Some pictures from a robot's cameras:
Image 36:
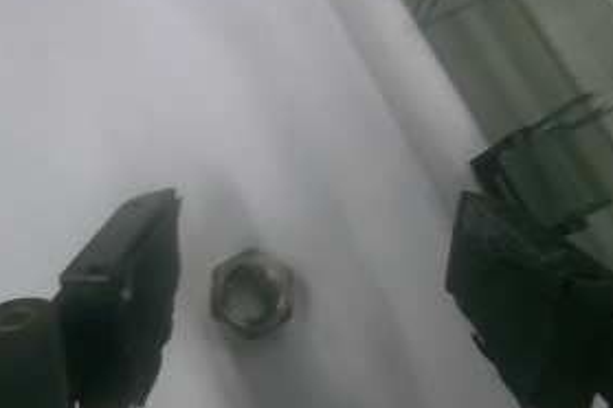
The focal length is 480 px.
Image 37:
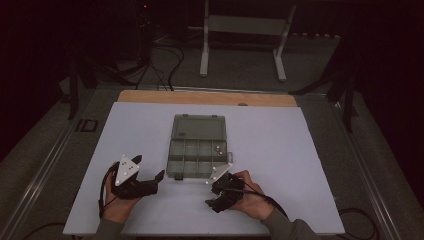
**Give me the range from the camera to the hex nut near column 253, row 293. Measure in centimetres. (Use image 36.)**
13.0 cm.

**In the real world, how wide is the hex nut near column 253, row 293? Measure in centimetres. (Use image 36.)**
2.1 cm.

